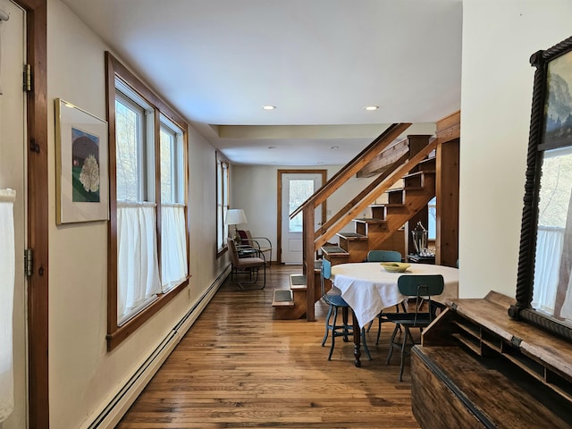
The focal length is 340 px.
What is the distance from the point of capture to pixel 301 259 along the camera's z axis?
798cm

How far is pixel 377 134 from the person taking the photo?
467 cm

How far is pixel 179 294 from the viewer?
11.4 ft

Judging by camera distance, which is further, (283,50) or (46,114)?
(283,50)

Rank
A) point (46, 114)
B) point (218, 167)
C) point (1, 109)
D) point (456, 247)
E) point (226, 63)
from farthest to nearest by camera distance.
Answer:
point (218, 167) → point (456, 247) → point (226, 63) → point (46, 114) → point (1, 109)

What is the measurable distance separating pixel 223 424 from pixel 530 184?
2.07 m

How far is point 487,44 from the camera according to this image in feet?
4.57

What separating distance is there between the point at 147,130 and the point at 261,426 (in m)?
2.38

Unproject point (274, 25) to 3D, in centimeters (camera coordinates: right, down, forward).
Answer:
(-6, -99, 176)

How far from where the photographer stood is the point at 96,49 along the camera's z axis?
1910 millimetres

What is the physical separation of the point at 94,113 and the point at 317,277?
115 inches

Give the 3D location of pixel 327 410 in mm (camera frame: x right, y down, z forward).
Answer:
(273, 1290, 2205)

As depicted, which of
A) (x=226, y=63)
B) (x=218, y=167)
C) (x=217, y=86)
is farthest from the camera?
(x=218, y=167)

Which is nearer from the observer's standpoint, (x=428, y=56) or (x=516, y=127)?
(x=516, y=127)

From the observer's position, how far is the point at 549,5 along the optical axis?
42.9 inches

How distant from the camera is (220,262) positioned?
5953mm

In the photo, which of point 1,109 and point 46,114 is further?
point 46,114

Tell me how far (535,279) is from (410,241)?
158 inches

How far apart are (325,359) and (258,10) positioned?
2.67 meters

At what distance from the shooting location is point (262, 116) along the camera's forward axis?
354 centimetres

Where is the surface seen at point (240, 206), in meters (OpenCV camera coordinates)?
(-1.08, -0.18, 8.02)

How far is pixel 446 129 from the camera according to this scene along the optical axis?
3660mm

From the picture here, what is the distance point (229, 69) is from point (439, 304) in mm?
2589
